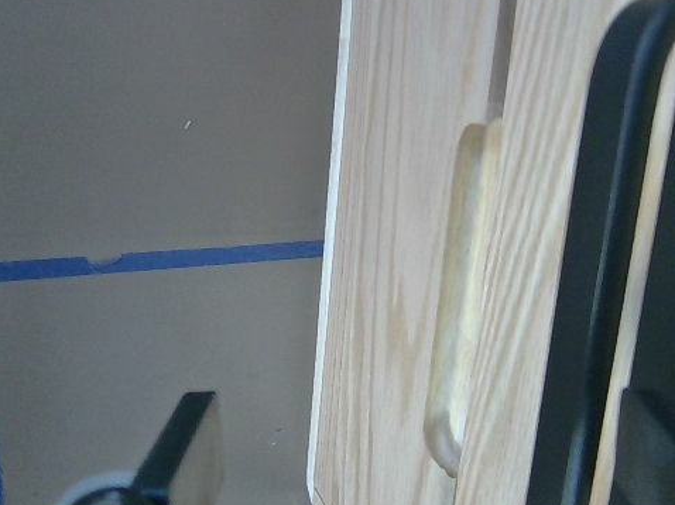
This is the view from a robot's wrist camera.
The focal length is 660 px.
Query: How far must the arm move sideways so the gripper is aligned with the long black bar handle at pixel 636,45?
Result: Maybe 3.7 cm to the right.
